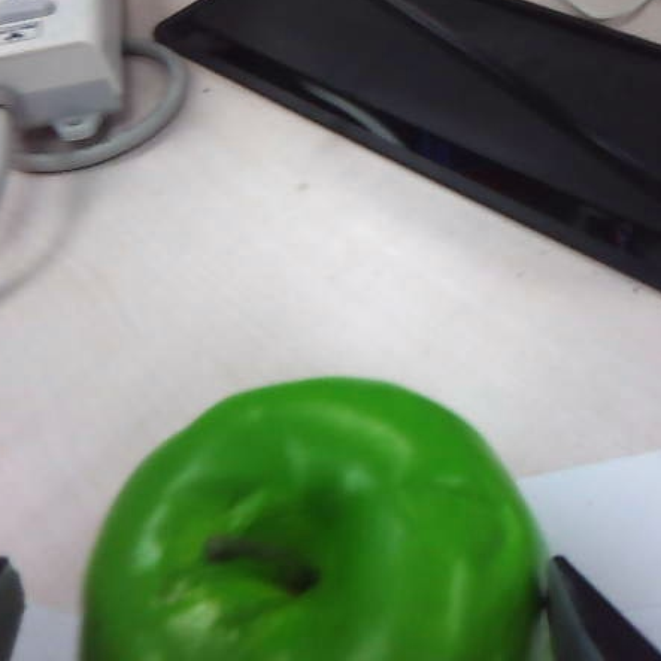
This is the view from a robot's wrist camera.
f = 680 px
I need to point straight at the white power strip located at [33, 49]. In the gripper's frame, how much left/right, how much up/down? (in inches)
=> 4.0 in to the left / 1.3 in up.
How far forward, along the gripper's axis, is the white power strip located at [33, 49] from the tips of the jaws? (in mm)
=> 183 mm.
